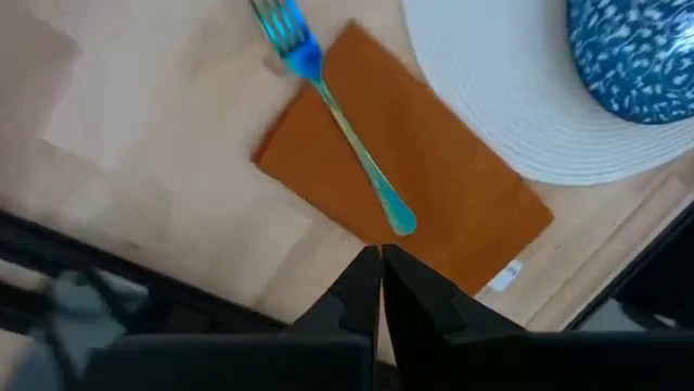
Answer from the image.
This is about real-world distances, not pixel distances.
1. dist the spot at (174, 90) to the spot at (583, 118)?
29.1 centimeters
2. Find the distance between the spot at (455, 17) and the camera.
22.4 centimeters.
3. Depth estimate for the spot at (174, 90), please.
Depth: 21.2 centimeters.
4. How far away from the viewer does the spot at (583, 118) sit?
Somewhere near 26.7 centimeters.
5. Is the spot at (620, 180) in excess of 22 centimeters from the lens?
Yes
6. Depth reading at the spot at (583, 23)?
Roughly 22.7 centimeters from the viewpoint.
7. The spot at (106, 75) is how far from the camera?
Maybe 20.1 centimeters.
